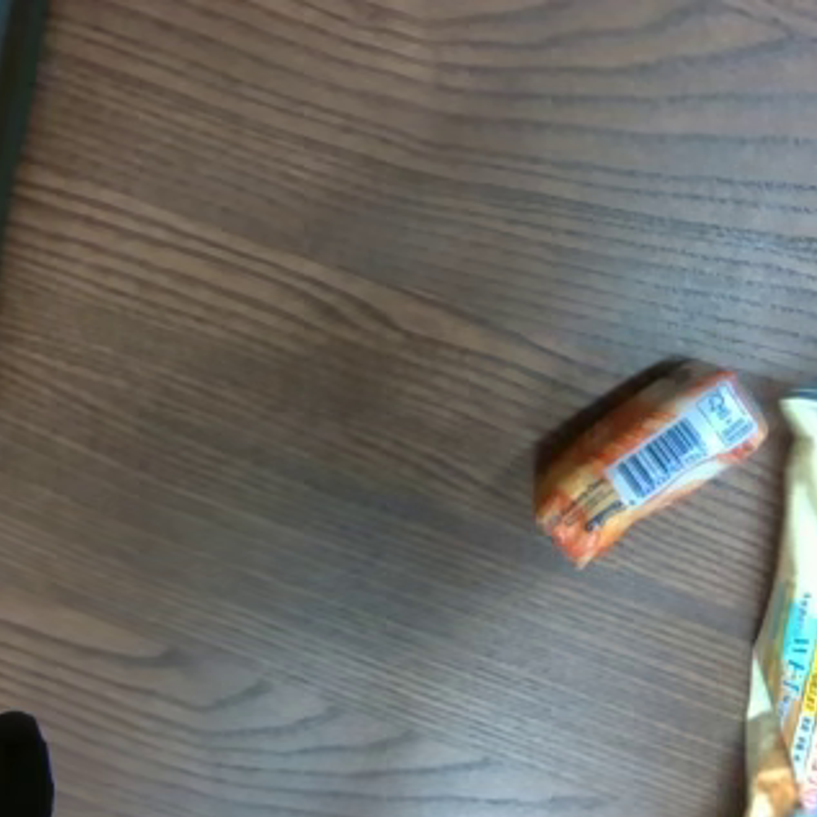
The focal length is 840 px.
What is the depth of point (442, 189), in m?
0.293
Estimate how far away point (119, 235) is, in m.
0.304
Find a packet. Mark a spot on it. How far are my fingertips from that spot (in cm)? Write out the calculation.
Where the fingertips would meet: at (465, 762), depth ~ 9.5 cm
Packet: at (684, 429), depth ~ 24.9 cm
Forward = object depth - fingertip depth = 24.9 - 9.5 = 15.4 cm
Right of the fingertips ~ 6.4 cm
Down from the fingertips ~ -4.5 cm
Straight-line distance = sqrt(forward**2 + right**2 + down**2) = sqrt(15.4**2 + 6.4**2 + (-4.5)**2) = 17.3 cm
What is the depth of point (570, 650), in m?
0.322
